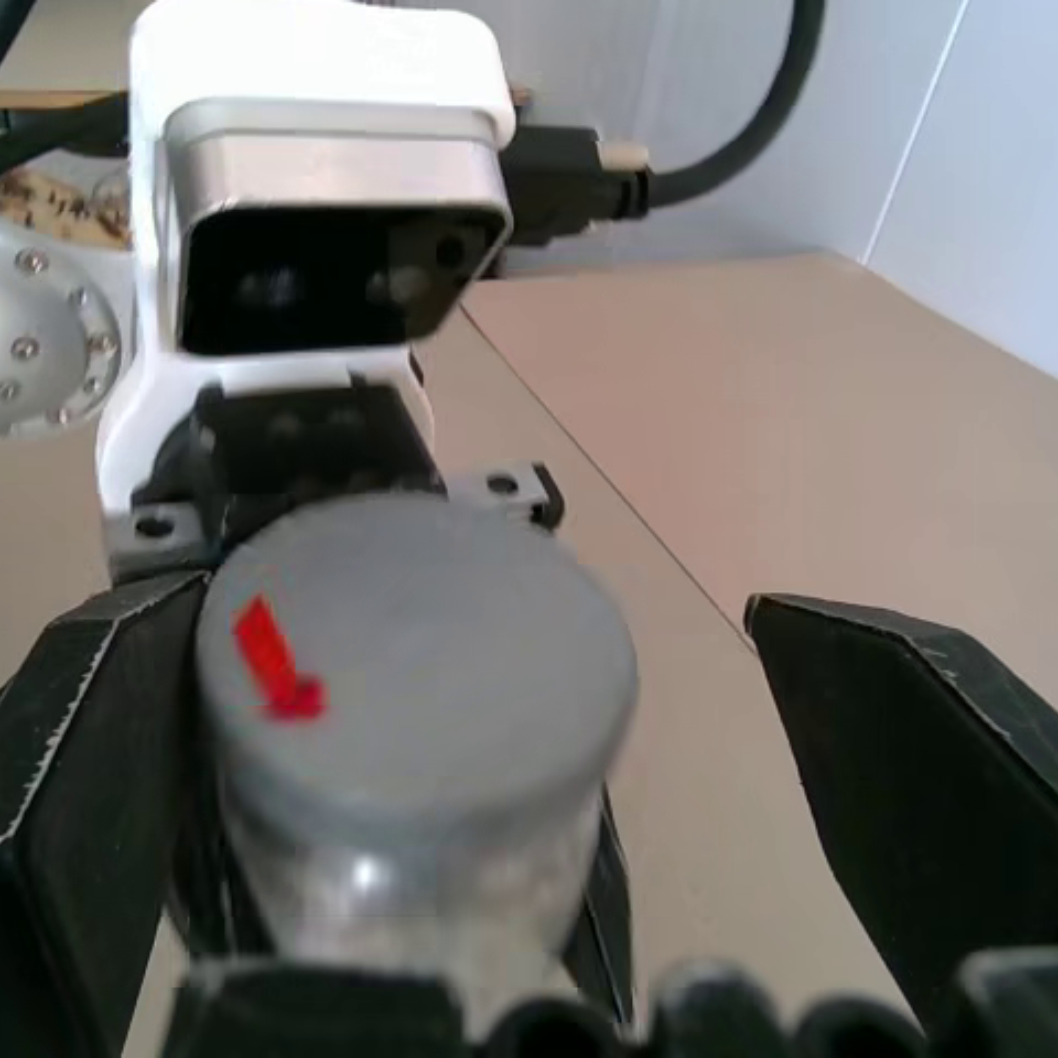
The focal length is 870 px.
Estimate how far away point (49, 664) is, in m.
0.069
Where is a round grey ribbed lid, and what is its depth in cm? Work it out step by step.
Location: (472, 662)
Edges: (201, 680), (633, 658)
Apparent span = √((633 - 201)² + (680 - 658)²) = 433 px
Actual span ≈ 4.5 cm
Distance = focal length × actual span / apparent span = 870 × 4.5 / 433 = 9.0 cm
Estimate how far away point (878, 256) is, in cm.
84.1
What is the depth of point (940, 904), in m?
0.069
